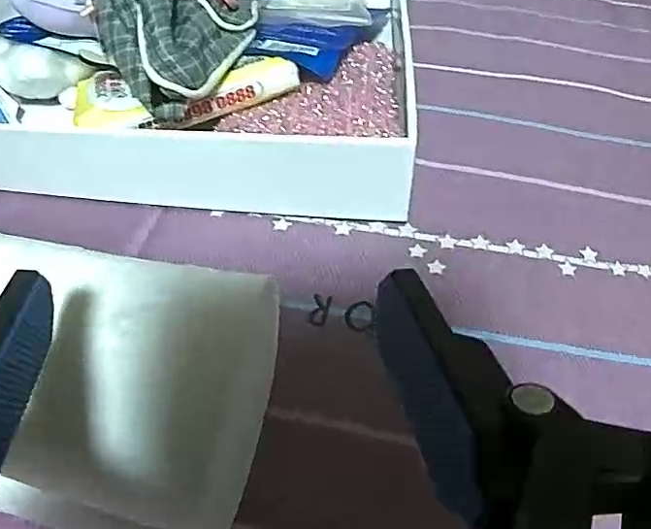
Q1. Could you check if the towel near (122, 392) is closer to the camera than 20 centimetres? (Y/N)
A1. Y

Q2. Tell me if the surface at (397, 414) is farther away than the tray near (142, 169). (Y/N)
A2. N

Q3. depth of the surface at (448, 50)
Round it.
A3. 33 centimetres

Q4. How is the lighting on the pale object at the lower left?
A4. It is unevenly lit, with a bright patch in the middle and darker shadows around it.

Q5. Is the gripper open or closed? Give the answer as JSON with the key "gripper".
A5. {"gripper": "open"}

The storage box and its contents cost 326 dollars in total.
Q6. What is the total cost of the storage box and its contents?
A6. 326 dollars

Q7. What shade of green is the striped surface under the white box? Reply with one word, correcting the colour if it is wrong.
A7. Purple

